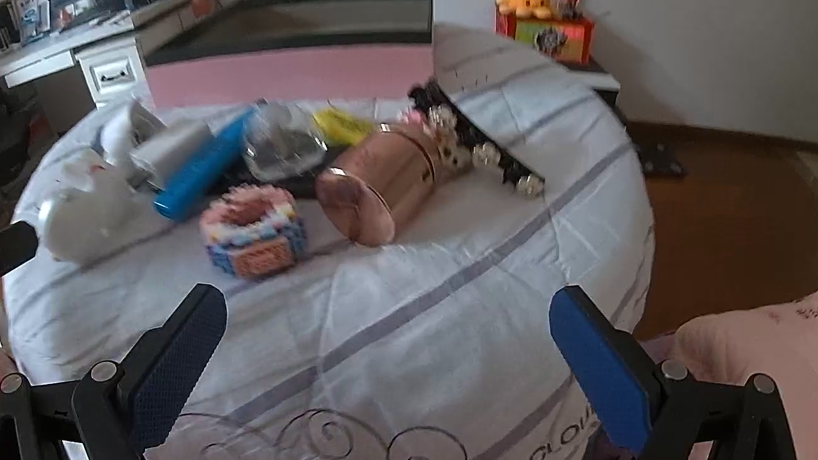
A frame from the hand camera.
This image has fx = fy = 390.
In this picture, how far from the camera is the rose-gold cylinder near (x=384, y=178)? approximately 17.8 cm
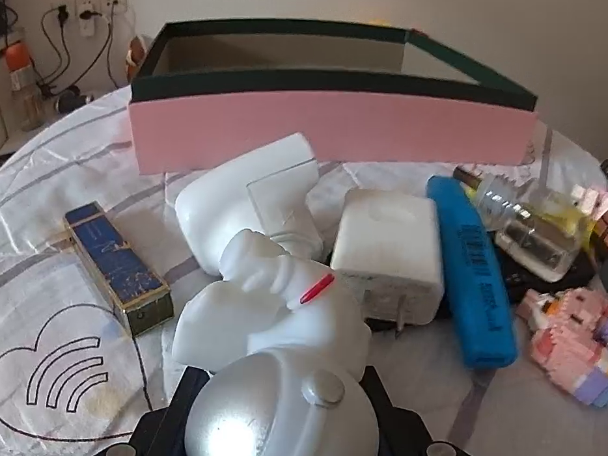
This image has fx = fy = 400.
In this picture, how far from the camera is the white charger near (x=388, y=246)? approximately 13.6 cm
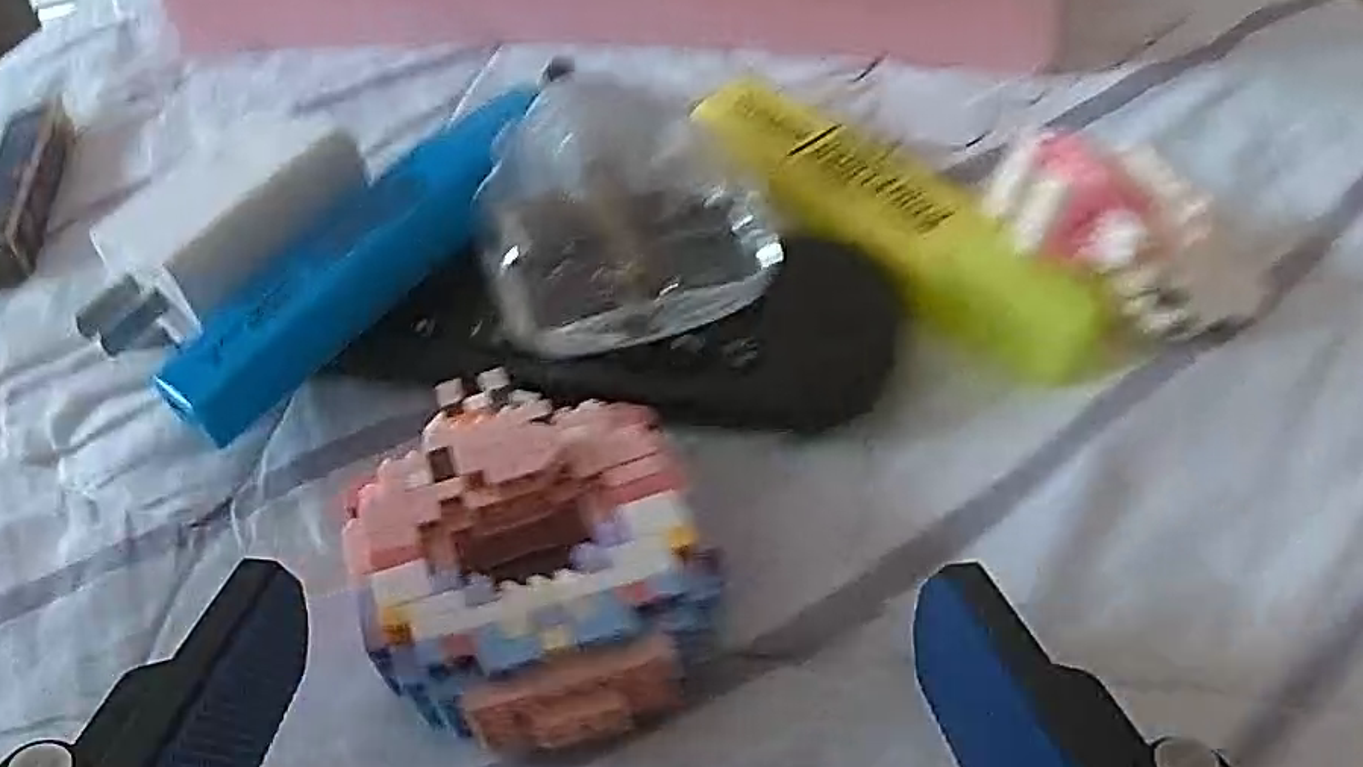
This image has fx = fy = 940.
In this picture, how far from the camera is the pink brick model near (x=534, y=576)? approximately 12.2 cm
